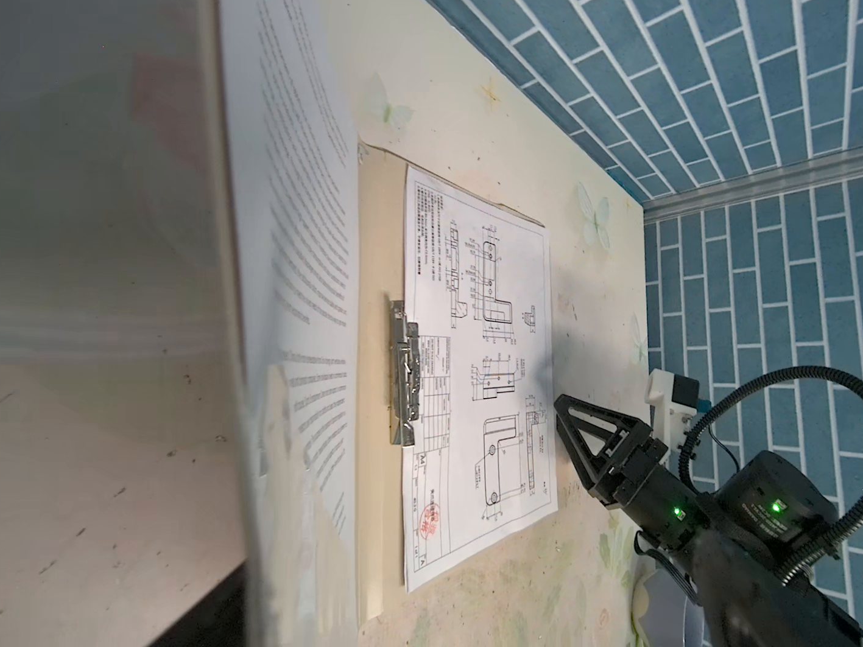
the raised folder at (67, 234) approach-axis distance ahead of gripper (inches)	4.3
Vertical direction from the gripper axis to the raised folder at (67, 234) in wrist view	up
lateral gap from the gripper to the raised folder at (67, 234) (inches)	left 7.0
